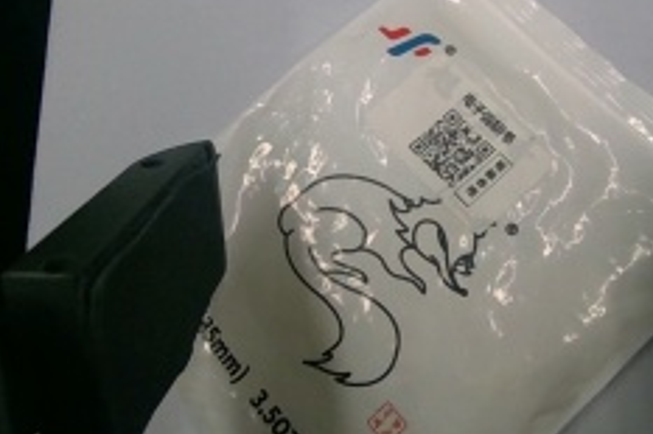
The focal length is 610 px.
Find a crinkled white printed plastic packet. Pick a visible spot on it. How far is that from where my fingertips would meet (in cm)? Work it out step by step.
Where the fingertips would meet: at (462, 167), depth ≈ 11.2 cm
Crinkled white printed plastic packet: at (469, 191), depth ≈ 10.7 cm
Ahead = object depth − fingertip depth = 10.7 − 11.2 = -0.5 cm
Right of the fingertips ≈ 0.1 cm
Down from the fingertips ≈ 0.4 cm
Straight-line distance = √(ahead² + right² + down²) = √((-0.5)² + 0.1² + 0.4²) = 0.6 cm
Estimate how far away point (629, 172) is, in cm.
10.7
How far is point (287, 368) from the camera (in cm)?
9.8
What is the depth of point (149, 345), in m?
0.07
